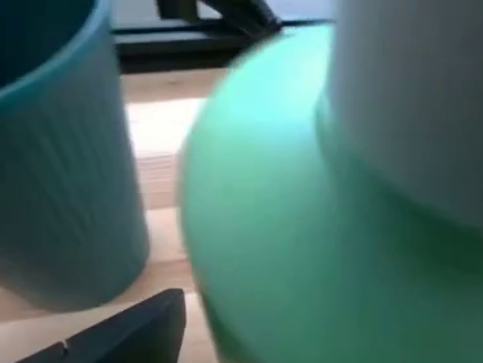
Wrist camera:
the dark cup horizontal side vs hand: left
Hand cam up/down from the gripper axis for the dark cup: up
